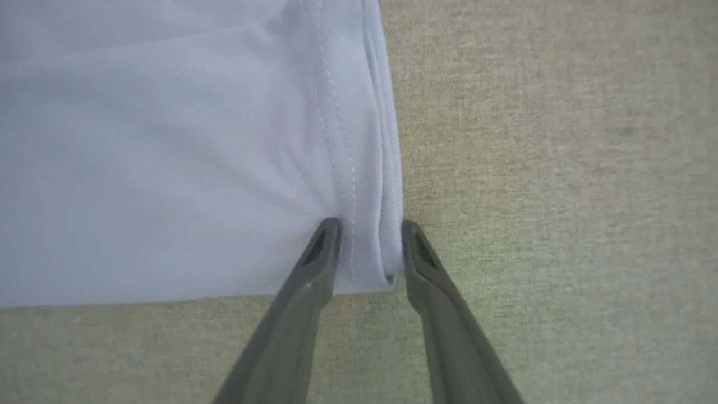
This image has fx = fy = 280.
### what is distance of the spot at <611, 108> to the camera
3.6 in

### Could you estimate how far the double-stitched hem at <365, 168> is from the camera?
3.9 in

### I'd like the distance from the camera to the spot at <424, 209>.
3.8 in

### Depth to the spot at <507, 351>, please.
3.9 in

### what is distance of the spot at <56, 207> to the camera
4.2 in

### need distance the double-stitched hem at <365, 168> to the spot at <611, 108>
3.4 in

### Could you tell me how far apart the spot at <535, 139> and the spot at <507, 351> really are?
3.0 in

